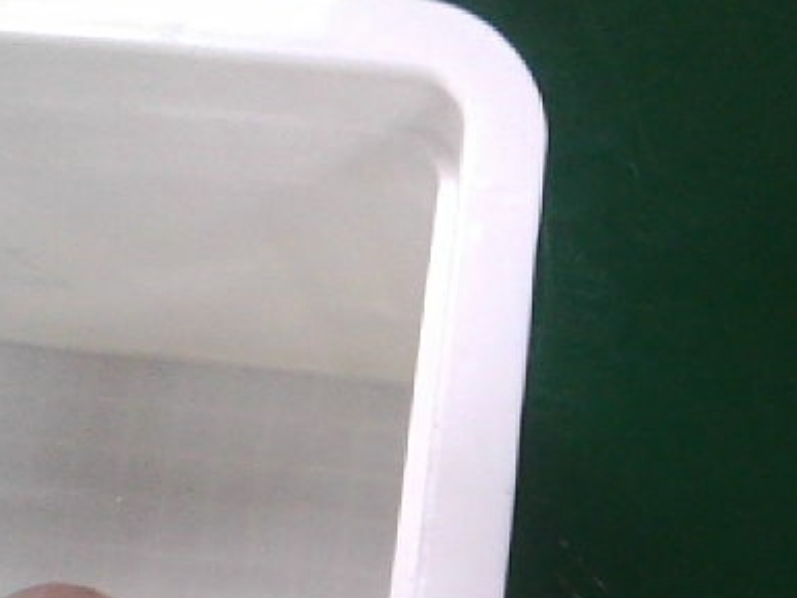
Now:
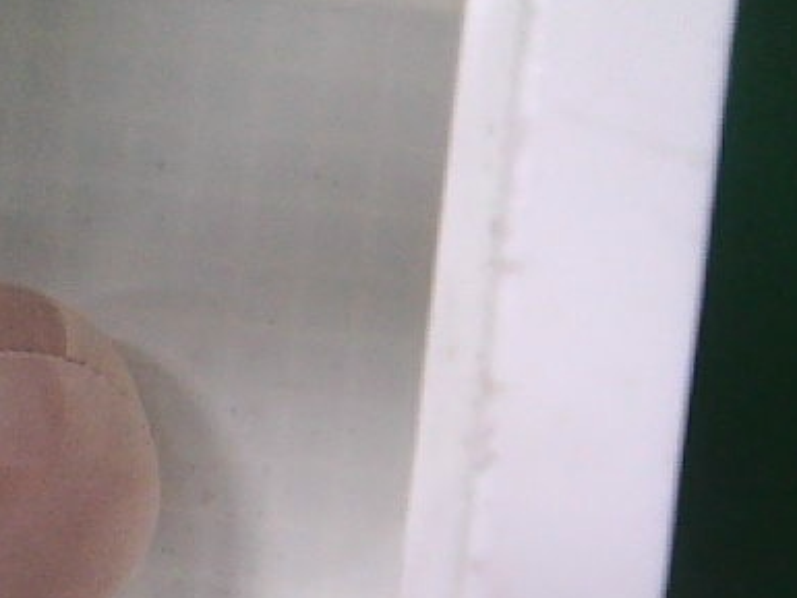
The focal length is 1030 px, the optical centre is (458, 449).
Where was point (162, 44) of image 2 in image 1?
[196, 402]
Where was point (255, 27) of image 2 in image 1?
[265, 391]
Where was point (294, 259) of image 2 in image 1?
[289, 558]
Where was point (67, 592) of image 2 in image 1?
out of view
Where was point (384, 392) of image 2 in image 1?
out of view
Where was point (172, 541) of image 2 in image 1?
out of view
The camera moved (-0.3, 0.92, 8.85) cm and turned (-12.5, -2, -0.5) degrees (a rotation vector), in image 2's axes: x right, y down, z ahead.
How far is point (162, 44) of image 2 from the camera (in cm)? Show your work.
Same point in image 1: (196, 402)
Lens distortion: small
With the camera's turn undone = (196, 402) rotated by (12.5, 2, 0.5) degrees = (227, 170)
Parallax in y = 170 - 44 = 126 px
Pixels from centre = 170 - 449 = -279 px
Depth = (focal length × move down - pixels from centre × move ahead) / parallax = (1030 × 0.92 - (-279) × 8.85) / 126 = (947.6 - (-2469.15)) / 126 = 3416.75 / 126 = 27.1 cm
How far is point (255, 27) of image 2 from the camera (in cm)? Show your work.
Same point in image 1: (265, 391)
Lens distortion: small
With the camera's turn undone = (265, 391) rotated by (12.5, 2, 0.5) degrees = (297, 158)
Parallax in y = 158 - 27 = 131 px
Pixels from centre = 158 - 449 = -291 px
Depth = (focal length × move down - pixels from centre × move ahead) / parallax = (1030 × 0.92 - (-291) × 8.85) / 131 = (947.6 - (-2575.35)) / 131 = 3522.95 / 131 = 26.9 cm
